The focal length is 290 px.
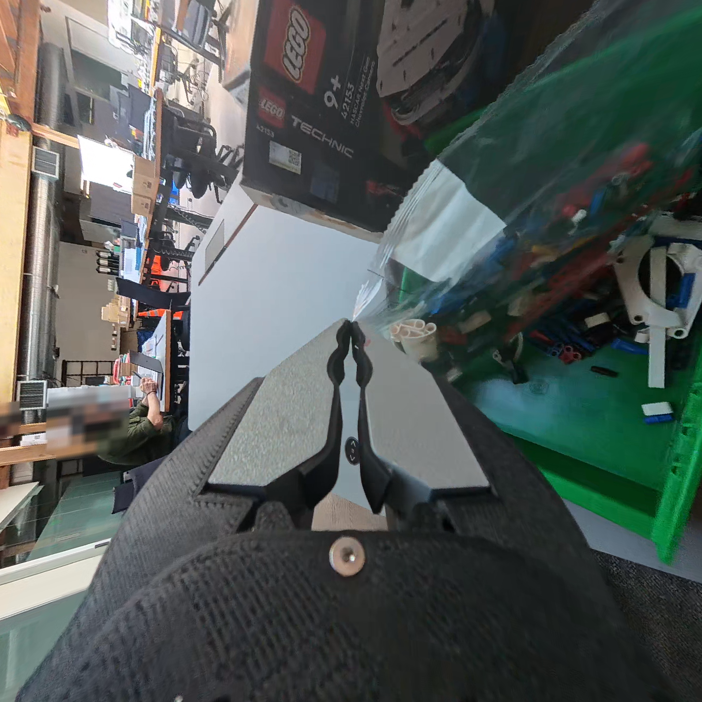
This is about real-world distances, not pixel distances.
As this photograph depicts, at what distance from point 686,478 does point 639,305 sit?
132 mm

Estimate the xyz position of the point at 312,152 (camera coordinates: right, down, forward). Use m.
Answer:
(-0.030, -0.157, 0.232)

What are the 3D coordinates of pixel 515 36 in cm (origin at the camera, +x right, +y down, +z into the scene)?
(16.8, -32.1, 30.1)

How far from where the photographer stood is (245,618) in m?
0.04

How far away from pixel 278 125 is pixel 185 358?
2517mm

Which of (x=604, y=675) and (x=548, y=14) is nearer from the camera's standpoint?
(x=604, y=675)

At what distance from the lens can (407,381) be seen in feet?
0.31

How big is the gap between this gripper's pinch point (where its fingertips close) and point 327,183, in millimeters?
158

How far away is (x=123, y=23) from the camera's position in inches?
134.54

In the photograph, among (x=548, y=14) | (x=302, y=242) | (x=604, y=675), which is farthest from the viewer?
(x=302, y=242)

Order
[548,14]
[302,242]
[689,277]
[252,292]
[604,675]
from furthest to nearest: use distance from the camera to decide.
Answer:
[252,292], [302,242], [548,14], [689,277], [604,675]

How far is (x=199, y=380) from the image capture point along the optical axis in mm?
1129

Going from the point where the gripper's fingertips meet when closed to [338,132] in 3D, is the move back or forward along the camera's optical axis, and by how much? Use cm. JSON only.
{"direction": "forward", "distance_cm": 8.9}

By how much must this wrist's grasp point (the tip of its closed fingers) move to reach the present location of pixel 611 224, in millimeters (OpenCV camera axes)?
(143, -54, 9)

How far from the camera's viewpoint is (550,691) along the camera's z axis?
3.7cm

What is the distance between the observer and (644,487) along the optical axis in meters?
0.23

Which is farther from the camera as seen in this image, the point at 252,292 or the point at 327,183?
the point at 252,292

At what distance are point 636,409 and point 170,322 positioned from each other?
257.6 centimetres

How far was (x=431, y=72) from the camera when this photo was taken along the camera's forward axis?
0.883 feet

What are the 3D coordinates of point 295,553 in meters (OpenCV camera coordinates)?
(-0.009, 0.034, 0.050)

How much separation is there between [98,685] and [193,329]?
1363mm

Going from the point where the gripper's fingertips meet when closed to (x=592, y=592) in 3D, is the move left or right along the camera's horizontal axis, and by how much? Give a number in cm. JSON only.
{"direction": "right", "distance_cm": 4.1}

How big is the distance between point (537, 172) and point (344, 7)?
0.659 ft

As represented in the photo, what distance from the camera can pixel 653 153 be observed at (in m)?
0.14

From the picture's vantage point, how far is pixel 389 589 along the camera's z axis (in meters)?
0.05

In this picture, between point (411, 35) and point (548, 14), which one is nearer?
point (411, 35)

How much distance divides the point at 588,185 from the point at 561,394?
0.20 m
